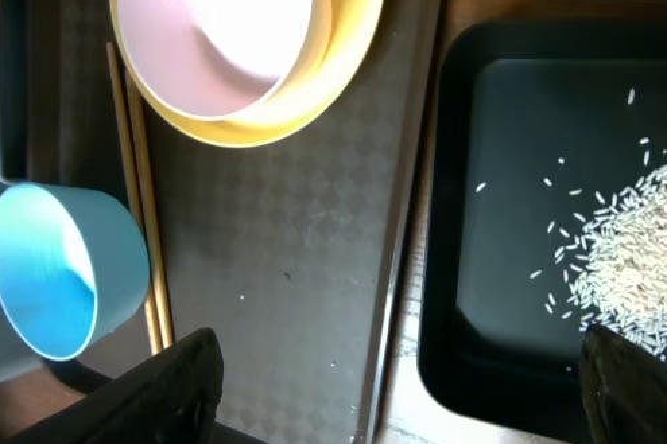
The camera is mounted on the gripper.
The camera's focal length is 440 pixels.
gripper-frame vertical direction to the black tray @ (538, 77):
up
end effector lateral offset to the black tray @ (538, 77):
2.8 inches to the right
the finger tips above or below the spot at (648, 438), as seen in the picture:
above
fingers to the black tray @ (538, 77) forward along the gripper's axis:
6.1 inches
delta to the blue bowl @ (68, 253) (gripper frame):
10.1 inches to the left / 4.1 inches down / 8.6 inches forward
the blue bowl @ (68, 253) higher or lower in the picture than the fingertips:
higher
